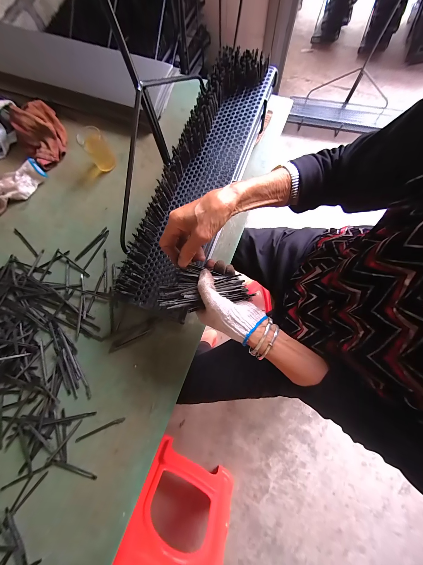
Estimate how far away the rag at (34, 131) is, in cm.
56.1
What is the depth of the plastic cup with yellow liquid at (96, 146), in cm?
53.5
